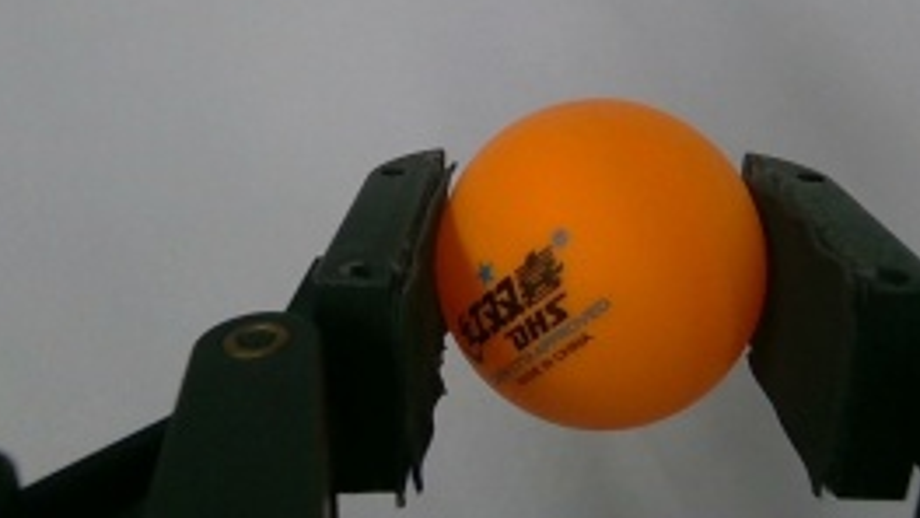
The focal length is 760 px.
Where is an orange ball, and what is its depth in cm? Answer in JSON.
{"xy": [603, 236], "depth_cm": 6.9}
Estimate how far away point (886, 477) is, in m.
0.07
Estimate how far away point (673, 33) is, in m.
0.19
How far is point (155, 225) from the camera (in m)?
0.18
